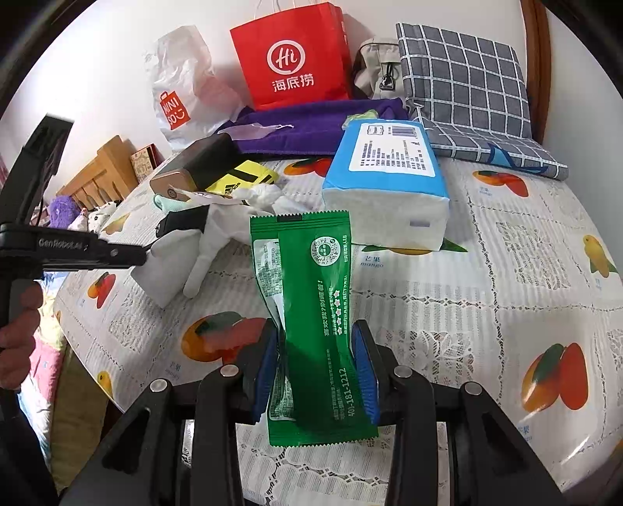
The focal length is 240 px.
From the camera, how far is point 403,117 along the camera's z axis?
0.341m

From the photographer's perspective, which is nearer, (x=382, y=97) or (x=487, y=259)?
(x=487, y=259)

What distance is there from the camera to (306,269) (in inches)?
4.61

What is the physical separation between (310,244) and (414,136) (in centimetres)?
16.6

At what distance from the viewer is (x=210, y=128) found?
1.537 feet

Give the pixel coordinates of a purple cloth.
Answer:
(312, 125)

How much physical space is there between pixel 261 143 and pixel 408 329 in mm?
311

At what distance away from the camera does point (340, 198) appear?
0.161 meters

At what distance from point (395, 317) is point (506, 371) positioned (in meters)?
0.088

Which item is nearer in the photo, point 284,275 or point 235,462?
point 235,462

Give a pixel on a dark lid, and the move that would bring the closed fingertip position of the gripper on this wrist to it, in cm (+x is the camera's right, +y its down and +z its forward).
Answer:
(191, 171), offset (-15.7, -15.2, 12.6)

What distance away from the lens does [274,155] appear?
0.348m

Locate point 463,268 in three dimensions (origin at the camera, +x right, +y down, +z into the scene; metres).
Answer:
(0.114, 0.003, 0.161)

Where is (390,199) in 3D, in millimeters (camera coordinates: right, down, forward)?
(50, -44, 151)

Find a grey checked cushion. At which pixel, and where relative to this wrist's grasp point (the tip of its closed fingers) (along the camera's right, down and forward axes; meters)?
(467, 86), offset (0.270, -0.355, 0.145)

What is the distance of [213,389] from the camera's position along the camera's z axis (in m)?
0.067

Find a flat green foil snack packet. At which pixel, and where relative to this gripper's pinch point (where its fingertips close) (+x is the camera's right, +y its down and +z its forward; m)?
(312, 311), offset (-0.003, -0.015, -0.019)

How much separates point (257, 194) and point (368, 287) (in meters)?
0.131

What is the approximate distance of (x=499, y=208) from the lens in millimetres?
195

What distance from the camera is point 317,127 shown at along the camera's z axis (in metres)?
0.393

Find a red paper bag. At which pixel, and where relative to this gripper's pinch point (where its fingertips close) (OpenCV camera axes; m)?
(292, 58), offset (-0.050, -0.465, 0.233)

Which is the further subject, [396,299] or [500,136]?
[500,136]
